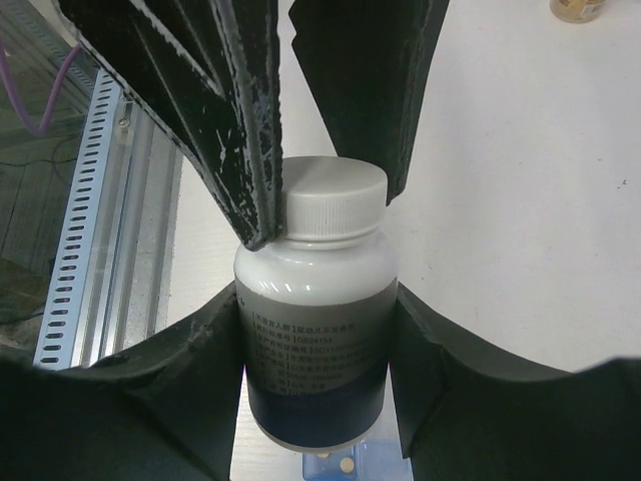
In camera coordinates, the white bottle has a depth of 10.0 centimetres.
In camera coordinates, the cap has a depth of 9.5 centimetres.
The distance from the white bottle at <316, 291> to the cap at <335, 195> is 2.5 centimetres.
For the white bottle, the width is 4.5 centimetres.
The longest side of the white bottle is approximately 9.3 centimetres.
